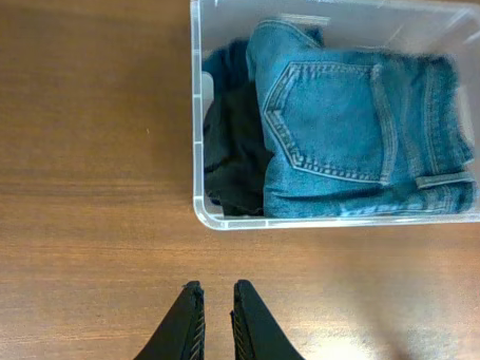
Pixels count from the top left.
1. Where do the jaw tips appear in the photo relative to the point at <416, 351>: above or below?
above
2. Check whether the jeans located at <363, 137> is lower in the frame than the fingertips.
no
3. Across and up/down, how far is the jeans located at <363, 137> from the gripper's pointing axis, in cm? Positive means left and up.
(-15.8, -5.7)
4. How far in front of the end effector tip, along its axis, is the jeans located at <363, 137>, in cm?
29.2
